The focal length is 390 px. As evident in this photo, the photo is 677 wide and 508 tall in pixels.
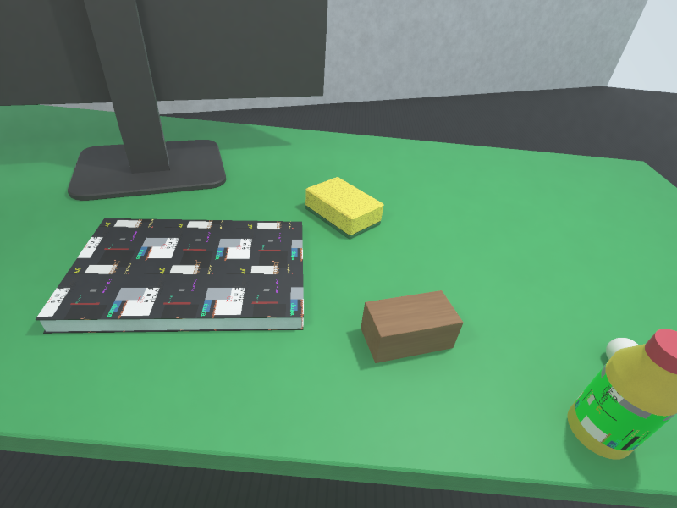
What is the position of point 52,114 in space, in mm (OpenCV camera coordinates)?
(-570, -277, 784)

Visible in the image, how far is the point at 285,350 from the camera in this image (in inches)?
15.11

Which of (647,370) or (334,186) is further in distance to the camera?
(334,186)

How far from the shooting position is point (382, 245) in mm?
527

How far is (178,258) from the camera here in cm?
44.7

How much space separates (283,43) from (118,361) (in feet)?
1.600

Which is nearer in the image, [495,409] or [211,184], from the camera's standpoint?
[495,409]

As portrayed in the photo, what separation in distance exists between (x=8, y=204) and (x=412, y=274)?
55.2 centimetres

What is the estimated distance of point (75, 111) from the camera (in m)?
0.807

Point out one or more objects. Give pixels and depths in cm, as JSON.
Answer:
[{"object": "sponge", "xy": [344, 207], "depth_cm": 52.9}, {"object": "bottle", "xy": [628, 398], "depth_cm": 28.7}, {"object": "block", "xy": [410, 325], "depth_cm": 36.8}, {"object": "book", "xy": [182, 278], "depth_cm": 42.2}]

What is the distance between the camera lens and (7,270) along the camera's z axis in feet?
1.442

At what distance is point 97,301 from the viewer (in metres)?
0.388

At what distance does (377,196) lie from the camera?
63.0cm

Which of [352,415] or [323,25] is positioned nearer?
[352,415]

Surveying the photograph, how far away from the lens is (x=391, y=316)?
37.6cm

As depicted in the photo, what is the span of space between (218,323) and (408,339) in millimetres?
186

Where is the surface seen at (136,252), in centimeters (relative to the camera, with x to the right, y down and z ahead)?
(-23.0, -0.1, 45.0)

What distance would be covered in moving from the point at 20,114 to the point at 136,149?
1.277ft
